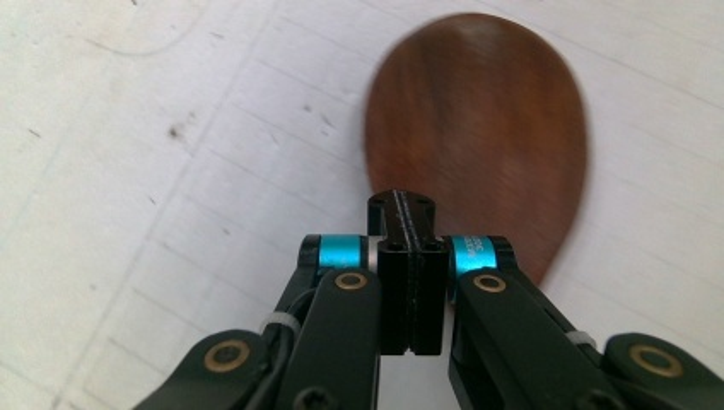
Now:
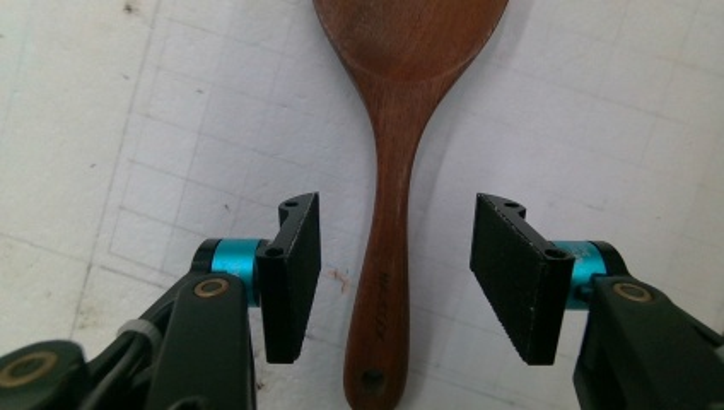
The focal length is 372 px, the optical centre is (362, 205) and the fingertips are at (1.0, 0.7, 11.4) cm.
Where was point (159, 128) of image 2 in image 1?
[175, 263]
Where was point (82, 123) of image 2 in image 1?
[94, 239]
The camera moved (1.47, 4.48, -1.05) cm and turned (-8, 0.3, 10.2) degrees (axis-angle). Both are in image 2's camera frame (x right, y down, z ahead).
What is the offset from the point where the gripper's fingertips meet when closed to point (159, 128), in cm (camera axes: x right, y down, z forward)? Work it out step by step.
Match in image 1: (175, 263)
Lens distortion: small
Corrected for the turn = (175, 263) rotated by (8, -0.3, -10.2) degrees = (184, 243)
Disparity in y = 243 - 128 = 115 px
Pixels from centre = 243 - 205 = 38 px
Depth = (focal length · move down - pixels from centre · move ahead) / disparity = (372 · 4.48 - 38 · (-1.05)) / 115 = (1666.56 - (-39.9)) / 115 = 1706.46 / 115 = 14.8 cm
Right of the camera = (x - centre x) · depth / focal length = (159 - 362) · 14.8 / 372 = -8.1 cm
Down from the camera = (y - centre y) · depth / focal length = (128 - 205) · 14.8 / 372 = -3.1 cm
From the fingertips = (right, down, depth) - fingertips = (-8.1, -3.1, 14.8) - (1.0, 0.7, 11.4) = (-9.1, -3.8, 3.4) cm
Between the fingers? no
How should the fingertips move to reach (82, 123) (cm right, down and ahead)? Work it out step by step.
Match in image 1: (94, 239)
Lens distortion: small
Corrected for the turn = (94, 239) rotated by (8, -0.3, -10.2) degrees = (100, 234)
Disparity in y = 234 - 123 = 111 px
Pixels from centre = 234 - 205 = 29 px
Depth = (focal length · move down - pixels from centre · move ahead) / disparity = (372 · 4.48 - 29 · (-1.05)) / 111 = (1666.56 - (-30.45)) / 111 = 1697.01 / 111 = 15.3 cm
Right of the camera = (x - centre x) · depth / focal length = (82 - 362) · 15.3 / 372 = -11.5 cm
Down from the camera = (y - centre y) · depth / focal length = (123 - 205) · 15.3 / 372 = -3.4 cm
From the fingertips = (right, down, depth) - fingertips = (-11.5, -3.4, 15.3) - (1.0, 0.7, 11.4) = (-12.5, -4.1, 3.9) cm
Between the fingers? no
